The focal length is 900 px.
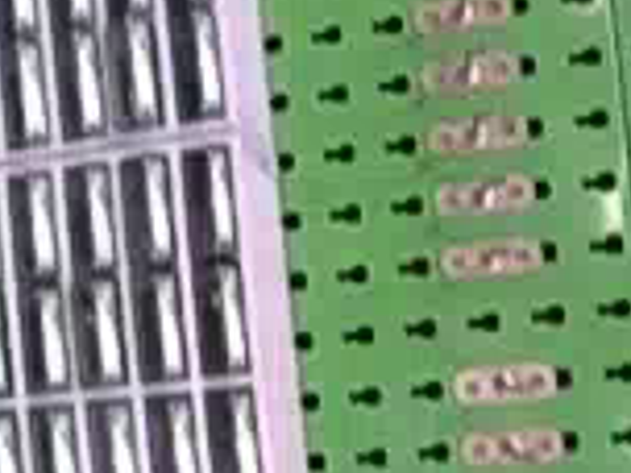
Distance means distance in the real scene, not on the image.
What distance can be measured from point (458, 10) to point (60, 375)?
426 mm

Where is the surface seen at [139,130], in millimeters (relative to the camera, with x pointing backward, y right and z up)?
(-610, -120, 71)

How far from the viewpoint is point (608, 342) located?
2.316ft

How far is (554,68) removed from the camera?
0.734 m

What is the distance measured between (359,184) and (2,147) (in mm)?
282

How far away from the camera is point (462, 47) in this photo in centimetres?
74.5

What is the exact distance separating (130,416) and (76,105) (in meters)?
0.219

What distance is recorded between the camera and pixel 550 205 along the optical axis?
28.45 inches

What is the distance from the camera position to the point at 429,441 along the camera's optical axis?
0.713 metres

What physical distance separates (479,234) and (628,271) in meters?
0.117

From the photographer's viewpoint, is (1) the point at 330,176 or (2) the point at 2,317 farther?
(1) the point at 330,176

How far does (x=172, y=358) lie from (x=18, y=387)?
11.2 centimetres

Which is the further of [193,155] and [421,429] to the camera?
[421,429]

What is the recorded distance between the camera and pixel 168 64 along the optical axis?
61.0 cm

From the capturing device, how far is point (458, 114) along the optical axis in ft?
2.424

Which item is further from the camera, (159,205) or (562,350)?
(562,350)

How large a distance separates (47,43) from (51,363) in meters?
0.221

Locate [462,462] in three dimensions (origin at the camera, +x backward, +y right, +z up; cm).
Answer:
(-70.8, 11.6, -18.1)

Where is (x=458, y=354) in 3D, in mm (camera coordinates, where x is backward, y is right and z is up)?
(-718, 113, -96)

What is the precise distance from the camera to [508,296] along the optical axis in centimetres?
71.9

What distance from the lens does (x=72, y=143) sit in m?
0.618
